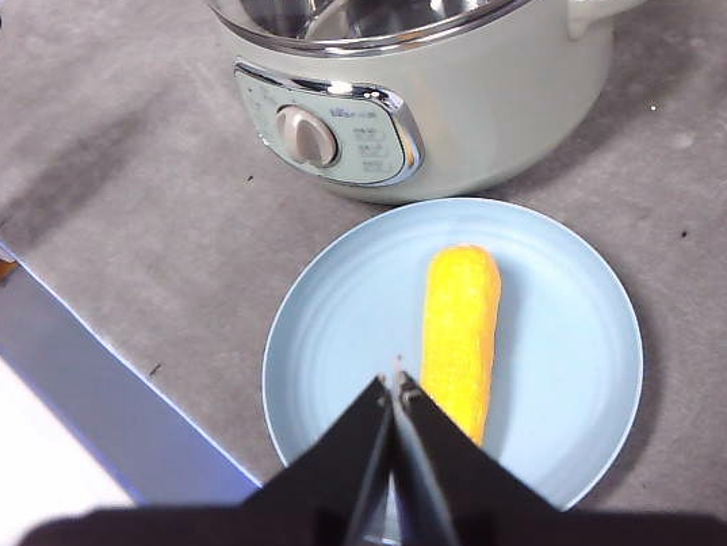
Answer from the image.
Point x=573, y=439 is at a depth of 29.7 centimetres.
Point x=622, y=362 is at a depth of 30.3 centimetres.
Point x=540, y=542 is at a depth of 5.4 centimetres.
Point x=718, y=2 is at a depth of 44.0 centimetres.
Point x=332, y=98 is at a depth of 32.4 centimetres.
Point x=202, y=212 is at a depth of 45.8 centimetres.
